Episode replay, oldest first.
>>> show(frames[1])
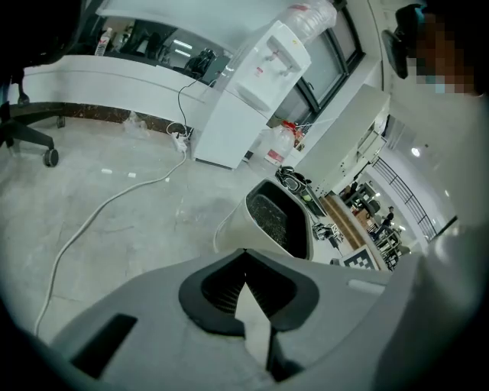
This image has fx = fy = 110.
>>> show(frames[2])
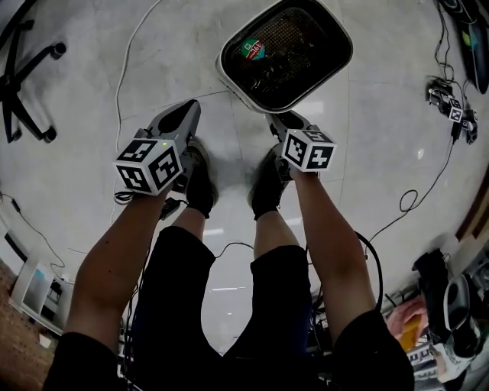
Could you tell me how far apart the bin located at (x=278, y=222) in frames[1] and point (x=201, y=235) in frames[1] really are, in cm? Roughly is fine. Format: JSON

{"value_cm": 26}

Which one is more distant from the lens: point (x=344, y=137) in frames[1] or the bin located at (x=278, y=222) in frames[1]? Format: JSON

{"value": "point (x=344, y=137) in frames[1]"}

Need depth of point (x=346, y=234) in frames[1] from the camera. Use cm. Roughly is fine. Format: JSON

{"value_cm": 146}

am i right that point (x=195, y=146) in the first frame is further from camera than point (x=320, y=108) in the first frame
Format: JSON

{"value": false}

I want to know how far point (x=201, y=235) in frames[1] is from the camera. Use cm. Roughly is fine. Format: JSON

{"value_cm": 36}

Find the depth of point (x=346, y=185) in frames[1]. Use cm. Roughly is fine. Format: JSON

{"value_cm": 211}

